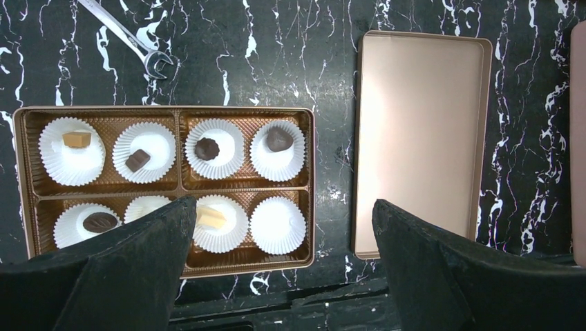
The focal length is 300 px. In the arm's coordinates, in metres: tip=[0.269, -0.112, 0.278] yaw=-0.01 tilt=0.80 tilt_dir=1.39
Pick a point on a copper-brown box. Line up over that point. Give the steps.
Copper-brown box: pixel (48, 196)
Where the gripper would land: (252, 165)
Gap right in the picture ≈ -0.225 m
Gap up in the picture ≈ -0.031 m
Picture right, in the arm's axes = (cos(yaw), sin(yaw)) = (cos(-0.01), sin(-0.01)) = (1.000, -0.010)
Picture up, in the arm's axes = (-sin(yaw), cos(yaw)) = (0.010, 1.000)
Move = gap right × picture right + gap up × picture up = -0.225 × (1.000, -0.010) + (-0.031) × (0.010, 1.000) = (-0.225, -0.029) m
Goal = tip + move = (0.269, -0.112) + (-0.225, -0.029) = (0.044, -0.141) m
Distance to move = √((-0.225)² + (-0.029)²) = 0.227 m
Lined up before the move (within 0.02 m)? 0.227 ≥ 0.02, so no
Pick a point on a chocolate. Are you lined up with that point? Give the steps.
Chocolate: pixel (206, 146)
Where the gripper would land: (252, 165)
Gap right in the picture ≈ -0.056 m
Gap up in the picture ≈ 0.023 m
Picture right, in the arm's axes = (cos(yaw), sin(yaw)) = (cos(-0.01), sin(-0.01)) = (1.000, -0.010)
Picture up, in the arm's axes = (-sin(yaw), cos(yaw)) = (0.010, 1.000)
Move = gap right × picture right + gap up × picture up = -0.056 × (1.000, -0.010) + 0.023 × (0.010, 1.000) = (-0.056, 0.024) m
Goal = tip + move = (0.269, -0.112) + (-0.056, 0.024) = (0.213, -0.088) m
Distance to move = √((-0.056)² + 0.024²) = 0.061 m
Lined up (within 0.02 m)? 0.061 ≥ 0.02, so no
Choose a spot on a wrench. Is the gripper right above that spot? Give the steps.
Wrench: pixel (149, 55)
Where the gripper would land: (252, 165)
Gap right in the picture ≈ -0.123 m
Gap up in the picture ≈ 0.135 m
Picture right, in the arm's axes = (cos(yaw), sin(yaw)) = (cos(-0.01), sin(-0.01)) = (1.000, -0.010)
Picture up, in the arm's axes = (-sin(yaw), cos(yaw)) = (0.010, 1.000)
Move = gap right × picture right + gap up × picture up = -0.123 × (1.000, -0.010) + 0.135 × (0.010, 1.000) = (-0.122, 0.136) m
Goal = tip + move = (0.269, -0.112) + (-0.122, 0.136) = (0.147, 0.024) m
Distance to move = √((-0.122)² + 0.136²) = 0.183 m
Lined up (within 0.02 m)? 0.183 ≥ 0.02, so no
